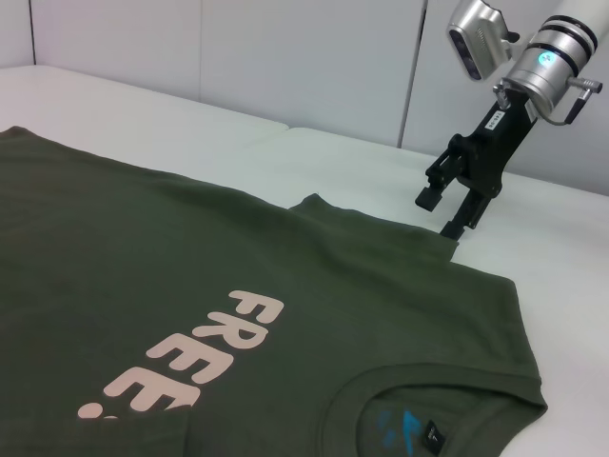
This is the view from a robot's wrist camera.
Compute the depth of the white wall at [286, 57] in camera coordinates.
[1] 1.60 m
[2] 4.95 m
[3] 2.81 m
[4] 0.91 m
4
Where along the depth axis is the spot at [169, 277], counting from the camera?
[1] 0.92 m
[2] 0.24 m
[3] 0.47 m
[4] 1.80 m
3
What's the distance from my viewpoint to the spot at [260, 309]?
[1] 0.24 m
[2] 0.44 m
2
What's the camera's distance to the spot at [44, 186]?
[1] 1.22 m
[2] 0.61 m
2
What distance is the spot at [346, 378] from the camera at?
[1] 0.78 m
[2] 0.38 m
2
By what amount is the spot at [206, 18] deeper than the spot at [481, 434]?
[1] 0.60 m
[2] 0.31 m
1
Distance from the white wall at [286, 57] to the spot at [346, 378]?
[1] 0.65 m
[2] 0.98 m
[3] 0.43 m
[4] 1.49 m
1
